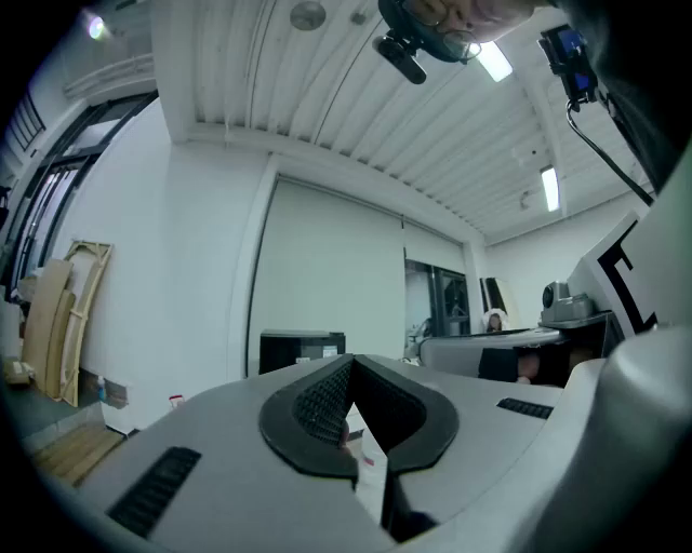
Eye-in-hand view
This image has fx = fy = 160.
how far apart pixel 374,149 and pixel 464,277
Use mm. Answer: 2828 millimeters.
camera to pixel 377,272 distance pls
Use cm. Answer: 189.5 centimeters.
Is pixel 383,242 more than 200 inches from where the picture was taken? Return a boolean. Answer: False
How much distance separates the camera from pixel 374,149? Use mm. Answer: 1599 millimeters.
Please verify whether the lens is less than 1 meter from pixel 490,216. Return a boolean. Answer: False
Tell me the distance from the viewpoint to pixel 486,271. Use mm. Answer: 2990 millimeters.
